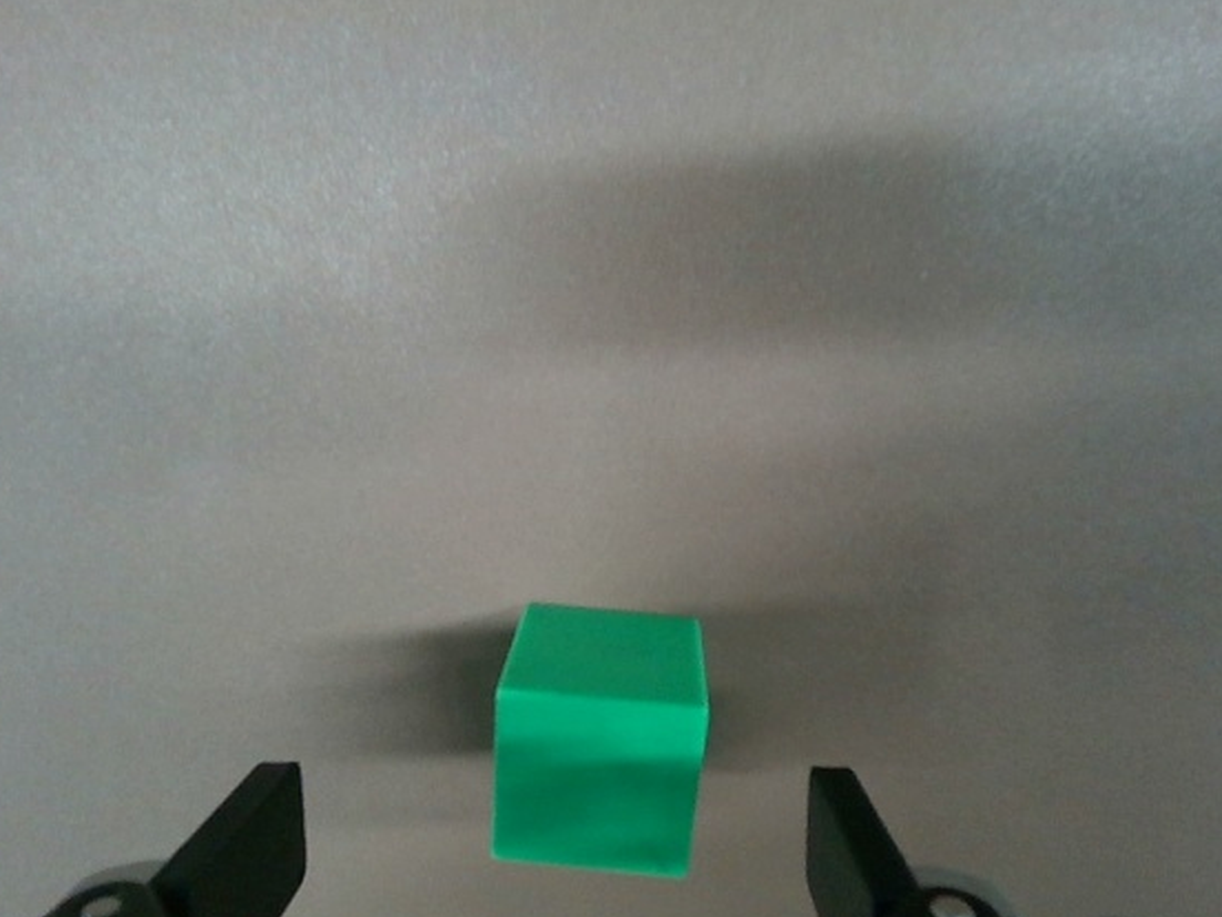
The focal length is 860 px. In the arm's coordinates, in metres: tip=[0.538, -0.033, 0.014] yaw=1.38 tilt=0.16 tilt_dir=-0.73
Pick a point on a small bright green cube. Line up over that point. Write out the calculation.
Small bright green cube: at (601, 696)
Where the gripper would land: (563, 794)
Gap right in the image ≈ 0.011 m
Gap up in the image ≈ 0.037 m
Image right, in the arm's axes = (cos(yaw), sin(yaw)) = (cos(1.38), sin(1.38)) = (0.190, 0.982)
Image up, in the arm's axes = (-sin(yaw), cos(yaw)) = (-0.982, 0.190)
Move = gap right × image right + gap up × image up = 0.011 × (0.190, 0.982) + 0.037 × (-0.982, 0.190) = (-0.034, 0.018) m
Goal = tip + move = (0.538, -0.033) + (-0.034, 0.018) = (0.504, -0.015) m
Length of the move = √((-0.034)² + 0.018²) = 0.038 m
Lined up before the move (within 0.02 m)? 0.038 ≥ 0.02, so no
